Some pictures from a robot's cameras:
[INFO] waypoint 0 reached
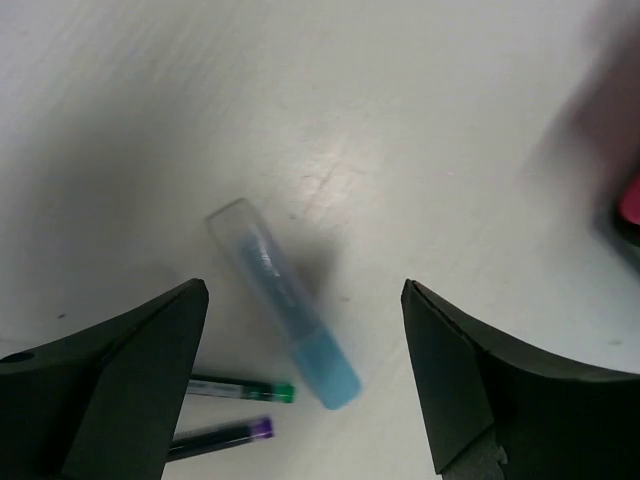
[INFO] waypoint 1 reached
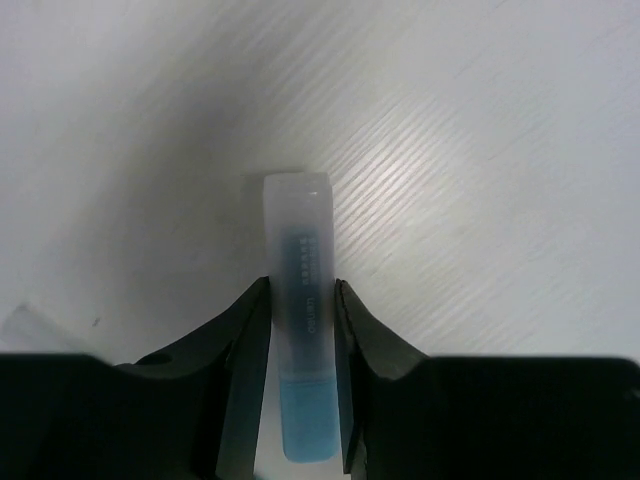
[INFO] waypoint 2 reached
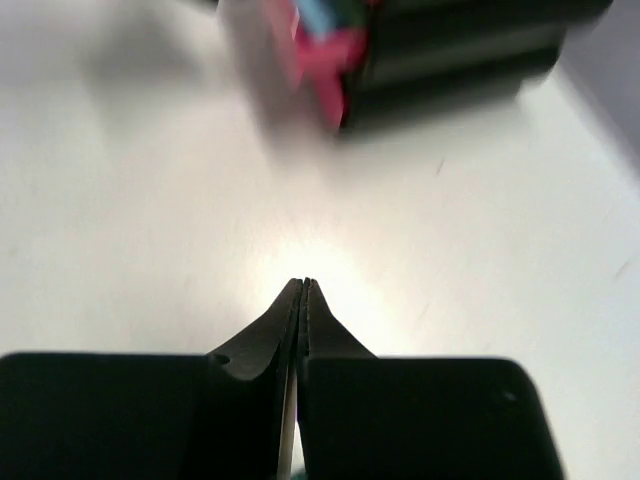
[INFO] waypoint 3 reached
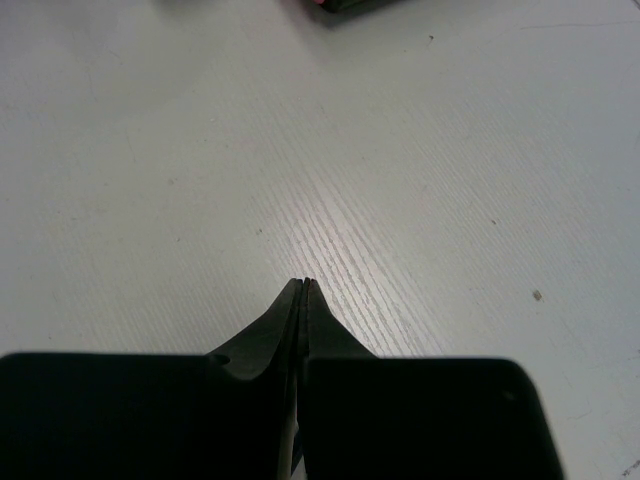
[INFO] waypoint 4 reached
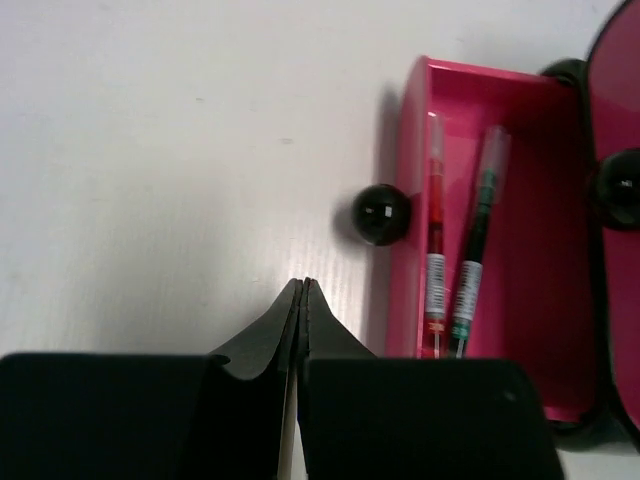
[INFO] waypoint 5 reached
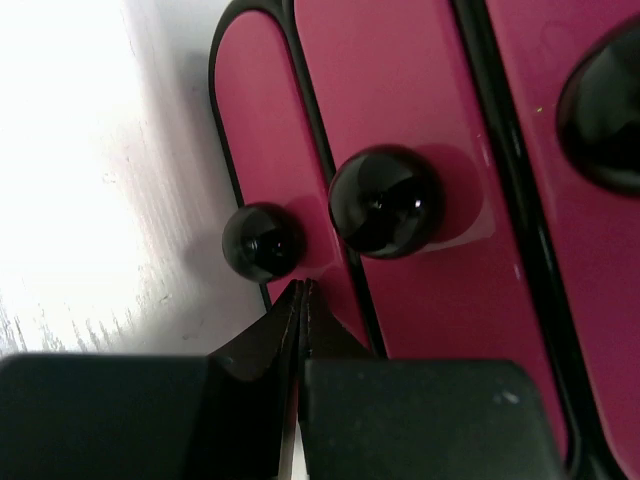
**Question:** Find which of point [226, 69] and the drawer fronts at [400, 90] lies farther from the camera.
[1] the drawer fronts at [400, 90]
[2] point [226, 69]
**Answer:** 2

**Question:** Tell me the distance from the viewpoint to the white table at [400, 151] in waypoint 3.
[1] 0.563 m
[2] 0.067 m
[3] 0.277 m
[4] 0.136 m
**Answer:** 3

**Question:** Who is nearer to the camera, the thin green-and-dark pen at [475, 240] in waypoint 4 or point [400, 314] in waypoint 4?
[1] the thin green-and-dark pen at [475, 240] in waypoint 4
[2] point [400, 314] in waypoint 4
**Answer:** 2

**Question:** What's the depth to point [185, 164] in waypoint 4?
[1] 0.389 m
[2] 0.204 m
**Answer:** 2

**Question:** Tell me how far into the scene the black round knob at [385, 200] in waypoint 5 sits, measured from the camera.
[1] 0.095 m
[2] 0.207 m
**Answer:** 1

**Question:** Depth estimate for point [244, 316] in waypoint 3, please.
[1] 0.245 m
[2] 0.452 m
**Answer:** 1

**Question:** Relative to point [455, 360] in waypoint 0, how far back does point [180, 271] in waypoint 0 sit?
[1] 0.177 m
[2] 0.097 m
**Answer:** 2

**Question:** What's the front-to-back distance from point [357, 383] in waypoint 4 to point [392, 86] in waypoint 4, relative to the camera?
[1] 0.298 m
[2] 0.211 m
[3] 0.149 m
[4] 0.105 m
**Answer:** 2

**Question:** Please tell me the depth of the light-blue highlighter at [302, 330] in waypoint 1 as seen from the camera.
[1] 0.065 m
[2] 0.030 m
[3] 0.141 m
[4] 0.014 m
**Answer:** 3

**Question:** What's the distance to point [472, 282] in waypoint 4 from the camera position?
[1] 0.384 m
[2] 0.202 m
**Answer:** 2

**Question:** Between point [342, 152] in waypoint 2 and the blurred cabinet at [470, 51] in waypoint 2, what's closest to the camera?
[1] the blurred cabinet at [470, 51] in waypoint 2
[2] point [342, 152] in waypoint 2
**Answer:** 1

